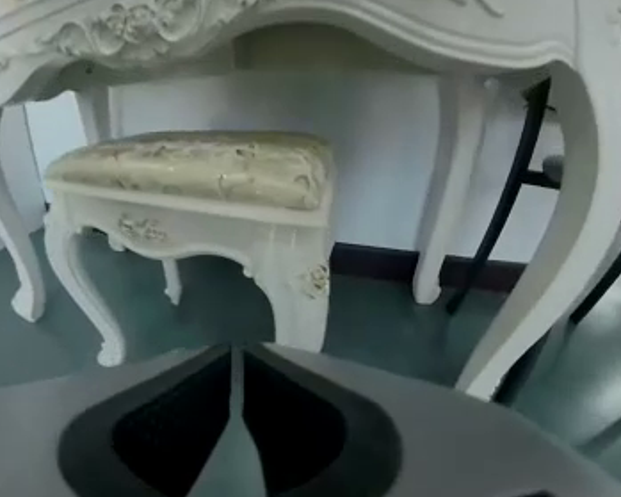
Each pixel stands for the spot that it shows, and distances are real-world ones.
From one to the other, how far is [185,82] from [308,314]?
656mm

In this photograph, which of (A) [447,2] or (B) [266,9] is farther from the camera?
(B) [266,9]

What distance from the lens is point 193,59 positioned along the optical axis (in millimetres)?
204

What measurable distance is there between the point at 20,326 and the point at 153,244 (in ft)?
2.175

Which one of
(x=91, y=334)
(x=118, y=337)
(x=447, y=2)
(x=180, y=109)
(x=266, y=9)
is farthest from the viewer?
(x=180, y=109)

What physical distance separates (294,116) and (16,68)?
1.855 ft

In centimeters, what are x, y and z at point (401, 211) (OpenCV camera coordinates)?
(23.7, -9.2, 71.1)

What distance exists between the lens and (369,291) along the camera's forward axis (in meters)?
0.752

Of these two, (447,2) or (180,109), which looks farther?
(180,109)

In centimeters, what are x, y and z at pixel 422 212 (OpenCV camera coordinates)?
(29.3, -8.6, 70.8)

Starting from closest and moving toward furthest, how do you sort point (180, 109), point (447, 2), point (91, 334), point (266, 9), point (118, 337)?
1. point (447, 2)
2. point (266, 9)
3. point (118, 337)
4. point (91, 334)
5. point (180, 109)

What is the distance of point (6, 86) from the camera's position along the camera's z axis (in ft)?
0.570

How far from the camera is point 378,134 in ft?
2.031

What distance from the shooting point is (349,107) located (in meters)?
0.590

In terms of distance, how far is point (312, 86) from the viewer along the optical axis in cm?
56.4

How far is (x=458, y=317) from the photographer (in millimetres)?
697

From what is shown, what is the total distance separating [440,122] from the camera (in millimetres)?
591

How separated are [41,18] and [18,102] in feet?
0.481

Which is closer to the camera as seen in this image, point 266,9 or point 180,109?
point 266,9

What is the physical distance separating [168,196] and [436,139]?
0.630 m

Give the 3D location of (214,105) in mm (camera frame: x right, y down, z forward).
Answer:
(-233, -366, 597)

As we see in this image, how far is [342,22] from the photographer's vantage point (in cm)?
17.4

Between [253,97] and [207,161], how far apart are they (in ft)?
1.573
